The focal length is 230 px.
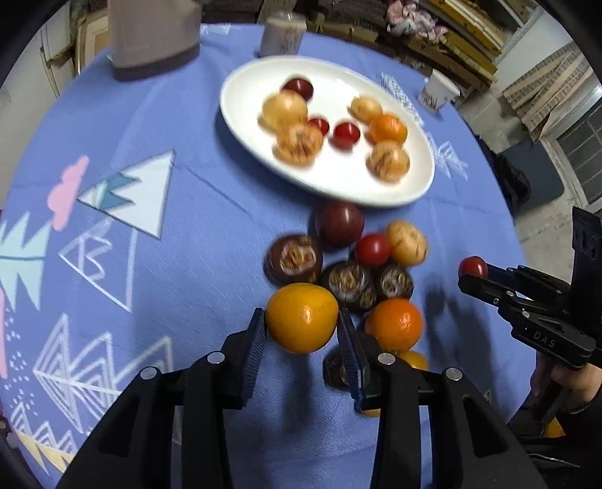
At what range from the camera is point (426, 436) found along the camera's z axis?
5.97 inches

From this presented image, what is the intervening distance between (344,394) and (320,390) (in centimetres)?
2.1

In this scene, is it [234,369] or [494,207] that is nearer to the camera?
[234,369]

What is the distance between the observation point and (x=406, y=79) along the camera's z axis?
1.323ft

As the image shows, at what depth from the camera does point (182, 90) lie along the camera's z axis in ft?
0.690

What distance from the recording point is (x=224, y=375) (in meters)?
0.069

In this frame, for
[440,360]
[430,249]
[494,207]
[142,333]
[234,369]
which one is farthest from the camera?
[494,207]

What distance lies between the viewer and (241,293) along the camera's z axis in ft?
0.537

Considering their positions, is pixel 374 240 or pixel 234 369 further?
pixel 374 240

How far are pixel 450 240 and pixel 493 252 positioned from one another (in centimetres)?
12.6

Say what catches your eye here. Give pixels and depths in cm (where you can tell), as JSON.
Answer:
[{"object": "yellow-orange fruit", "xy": [301, 320], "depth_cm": 10.4}, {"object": "beige jug", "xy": [150, 38]}, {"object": "orange", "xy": [393, 325], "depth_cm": 14.9}, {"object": "paper cup", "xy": [438, 90], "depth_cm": 31.3}, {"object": "can", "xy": [282, 34]}, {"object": "white plate", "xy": [338, 187]}]

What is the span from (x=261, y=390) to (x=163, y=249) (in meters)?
0.128

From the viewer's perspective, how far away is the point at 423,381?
0.207 feet

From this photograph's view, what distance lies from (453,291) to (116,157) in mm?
396

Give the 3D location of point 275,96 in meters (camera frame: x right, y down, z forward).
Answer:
(-0.026, -0.152, 0.182)

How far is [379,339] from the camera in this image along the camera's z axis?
15.1 cm

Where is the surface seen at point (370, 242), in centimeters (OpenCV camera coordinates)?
(5.4, -1.1, 18.0)

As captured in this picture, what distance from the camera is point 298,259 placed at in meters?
0.163
